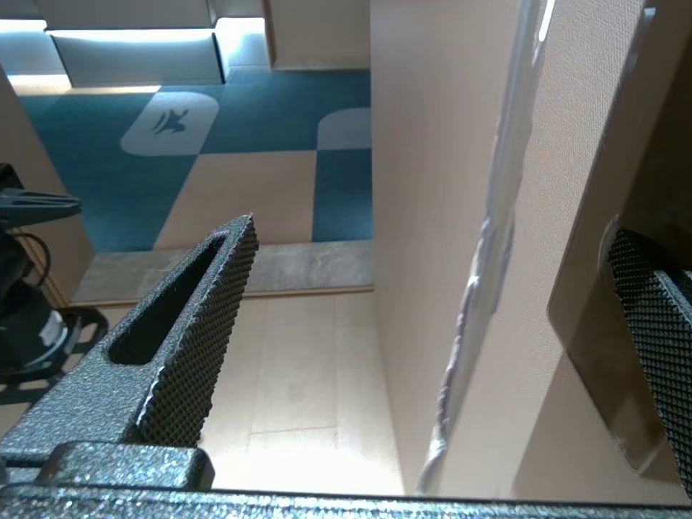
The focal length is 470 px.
depth reading for the surface at (350, 91): 2.54 m
depth reading for the surface at (101, 79): 2.72 m
nearest pick (the surface at (254, 461), the surface at (326, 85)): the surface at (254, 461)
